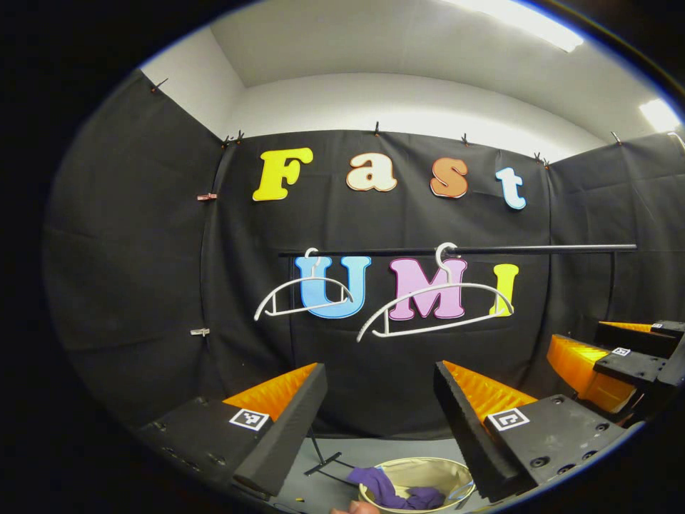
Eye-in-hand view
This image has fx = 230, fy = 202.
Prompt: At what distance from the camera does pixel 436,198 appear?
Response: Close to 100.1 centimeters.

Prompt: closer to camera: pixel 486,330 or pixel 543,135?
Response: Pixel 486,330 is in front.

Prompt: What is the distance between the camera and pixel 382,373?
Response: That's 92.2 centimeters.

